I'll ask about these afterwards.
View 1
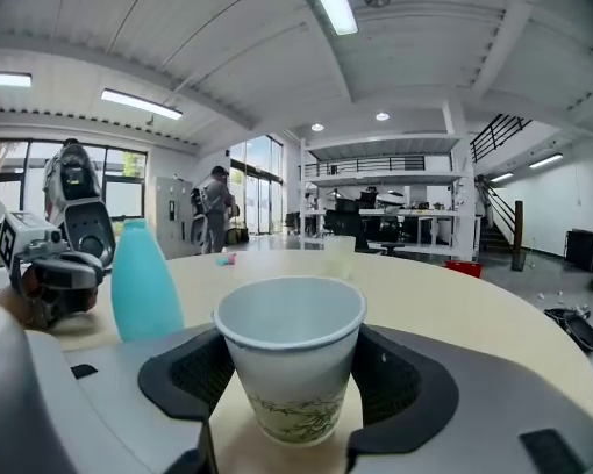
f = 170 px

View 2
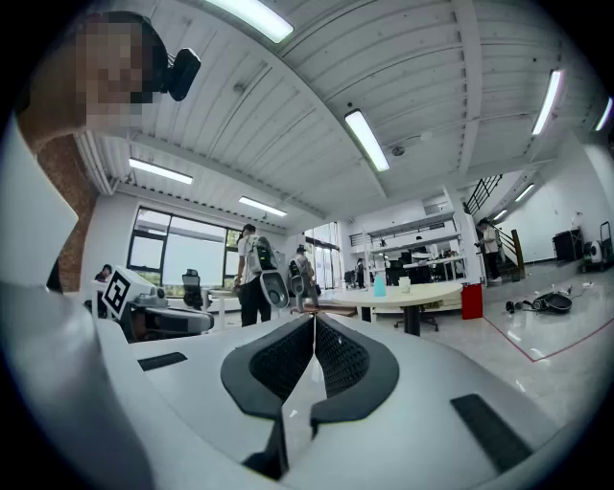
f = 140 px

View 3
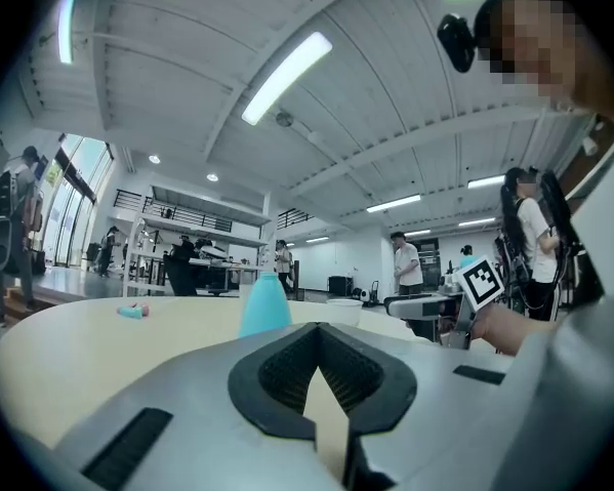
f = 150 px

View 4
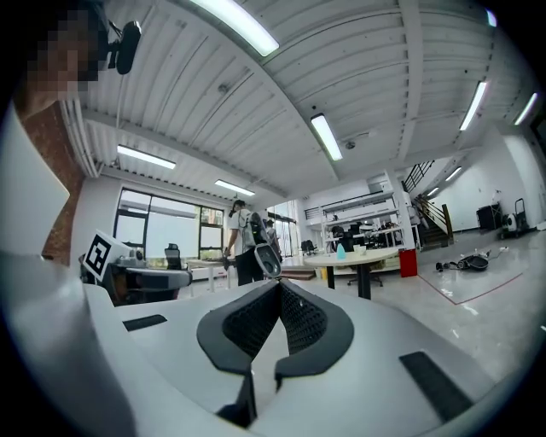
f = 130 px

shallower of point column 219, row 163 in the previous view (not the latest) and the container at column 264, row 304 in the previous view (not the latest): container at column 264, row 304 in the previous view (not the latest)
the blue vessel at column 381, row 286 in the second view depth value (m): 0.86
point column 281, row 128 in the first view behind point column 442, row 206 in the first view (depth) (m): 0.76
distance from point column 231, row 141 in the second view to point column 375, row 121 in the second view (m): 2.14
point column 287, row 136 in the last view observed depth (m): 2.18
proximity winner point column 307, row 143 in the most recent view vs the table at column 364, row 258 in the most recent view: table at column 364, row 258 in the most recent view
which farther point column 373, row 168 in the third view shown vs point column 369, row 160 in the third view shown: point column 373, row 168 in the third view shown
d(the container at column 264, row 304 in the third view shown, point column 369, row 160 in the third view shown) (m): 2.73
